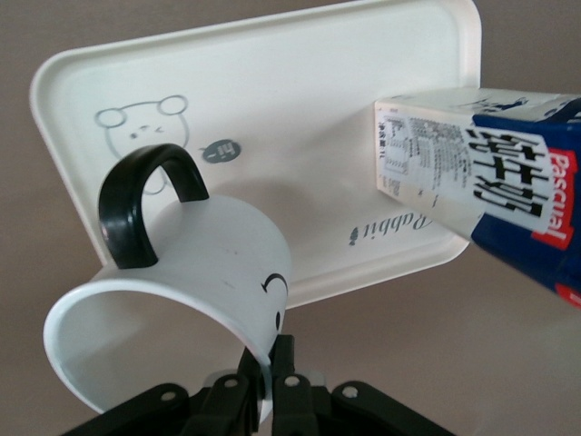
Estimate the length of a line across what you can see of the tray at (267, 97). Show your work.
Actual size ≈ 22.2 cm
Edge pixels: (247, 20), (296, 304)
Size in pixels = √((296 − 247)² + (304 − 20)²) = 288 px
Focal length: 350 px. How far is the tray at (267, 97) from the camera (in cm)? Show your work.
Distance from the camera = focal length × actual size / size in pixels = 350 × 22.2 / 288 = 27.0 cm
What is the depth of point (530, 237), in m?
0.158
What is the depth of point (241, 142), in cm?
25.6
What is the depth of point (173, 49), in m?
0.225
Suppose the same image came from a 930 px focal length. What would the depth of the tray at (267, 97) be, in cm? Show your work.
Distance from the camera = focal length × actual size / size in pixels = 930 × 22.2 / 288 = 71.7 cm
